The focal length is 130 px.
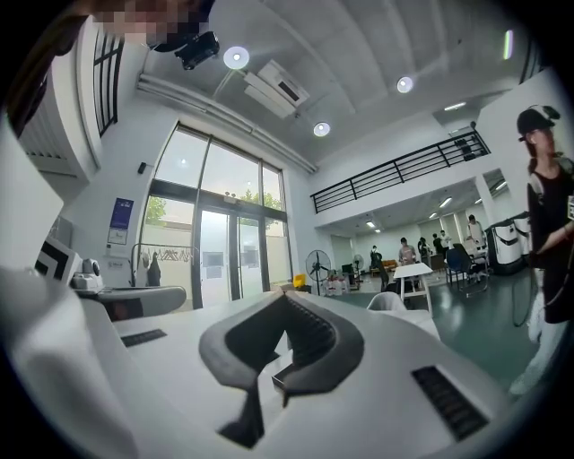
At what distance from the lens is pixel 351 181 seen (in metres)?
3.850

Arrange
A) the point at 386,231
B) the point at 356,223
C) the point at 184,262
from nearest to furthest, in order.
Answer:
1. the point at 184,262
2. the point at 356,223
3. the point at 386,231

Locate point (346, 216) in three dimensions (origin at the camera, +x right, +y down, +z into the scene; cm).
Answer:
(173.6, -26.5, 377.8)

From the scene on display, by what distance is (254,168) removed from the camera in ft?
12.305

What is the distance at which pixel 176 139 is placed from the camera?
2.170 m

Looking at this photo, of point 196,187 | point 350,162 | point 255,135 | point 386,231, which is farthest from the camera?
point 386,231

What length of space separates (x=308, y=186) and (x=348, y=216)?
6.437 ft

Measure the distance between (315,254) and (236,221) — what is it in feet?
6.412

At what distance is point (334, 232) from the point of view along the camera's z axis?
5.416m

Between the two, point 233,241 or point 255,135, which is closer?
point 233,241

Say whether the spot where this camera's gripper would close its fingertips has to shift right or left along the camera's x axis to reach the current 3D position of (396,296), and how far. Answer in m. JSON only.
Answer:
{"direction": "right", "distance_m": 0.950}

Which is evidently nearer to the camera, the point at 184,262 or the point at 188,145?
the point at 184,262

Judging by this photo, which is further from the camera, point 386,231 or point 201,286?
point 386,231

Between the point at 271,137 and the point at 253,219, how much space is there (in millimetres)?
2373

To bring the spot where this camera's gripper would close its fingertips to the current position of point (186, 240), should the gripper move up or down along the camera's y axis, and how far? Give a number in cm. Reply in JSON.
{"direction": "down", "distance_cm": 21.6}

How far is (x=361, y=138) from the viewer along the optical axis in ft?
12.033

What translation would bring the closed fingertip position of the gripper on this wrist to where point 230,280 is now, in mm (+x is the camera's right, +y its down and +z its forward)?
(-1103, 1021, 2326)

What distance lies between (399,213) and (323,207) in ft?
8.764

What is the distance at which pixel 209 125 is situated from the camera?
254.5 centimetres

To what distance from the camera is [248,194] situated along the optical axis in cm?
335.9

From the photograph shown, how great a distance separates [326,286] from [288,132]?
17.105ft

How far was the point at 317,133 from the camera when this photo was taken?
3553mm

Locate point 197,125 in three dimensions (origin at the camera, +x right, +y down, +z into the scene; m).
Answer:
(-2.162, -2.402, 2.457)

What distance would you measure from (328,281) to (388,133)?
15.957 ft

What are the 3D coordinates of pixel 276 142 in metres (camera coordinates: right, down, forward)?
(-0.318, -2.449, 3.591)

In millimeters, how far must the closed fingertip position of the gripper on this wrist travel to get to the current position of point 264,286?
3165

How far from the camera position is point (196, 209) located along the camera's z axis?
2276 millimetres
